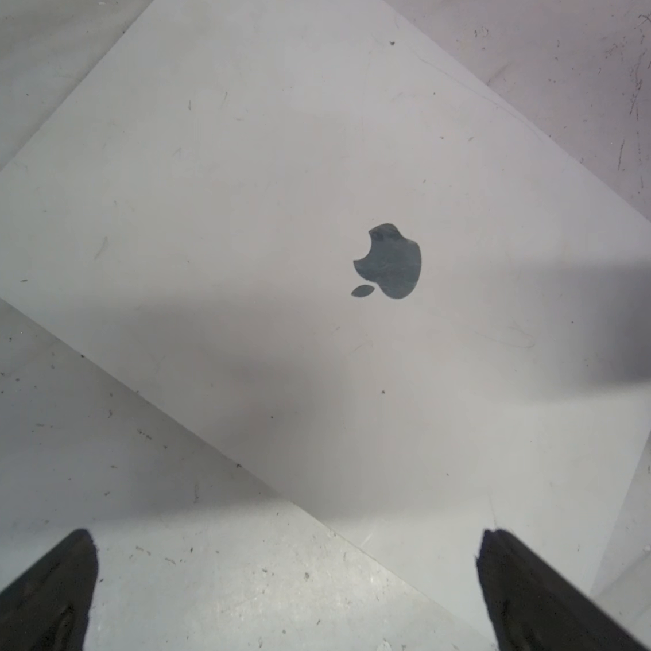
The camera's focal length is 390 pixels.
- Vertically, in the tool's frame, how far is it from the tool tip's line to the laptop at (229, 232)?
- That's 49mm up, gripper frame.
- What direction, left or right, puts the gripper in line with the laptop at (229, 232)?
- For the laptop at (229, 232), it's left.
